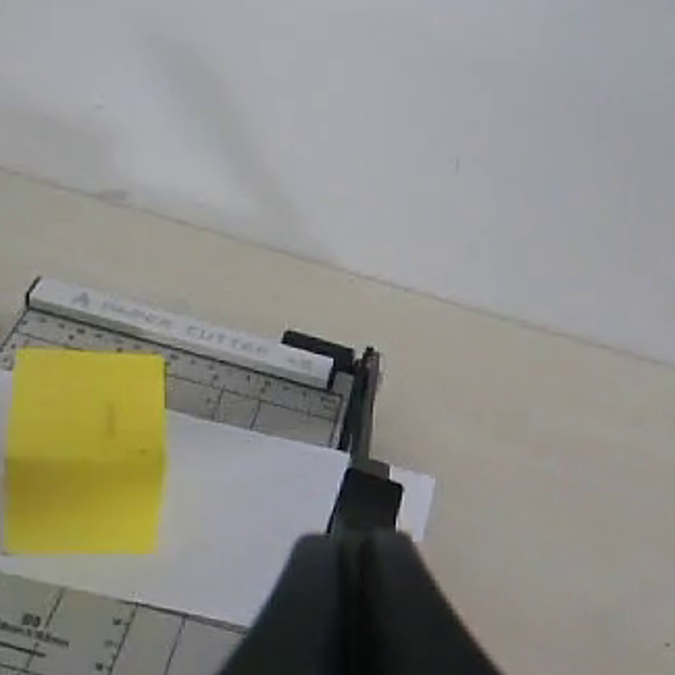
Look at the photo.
- If a card slides sideways across the lens and the blade is still visible after the cube at (86, 448) is hidden, which side did the card come from, left or right?
- Left.
- To place a cup beside the blade on the side away from the cube at (86, 448), should it go left or right of the blade in the image?
- Right.
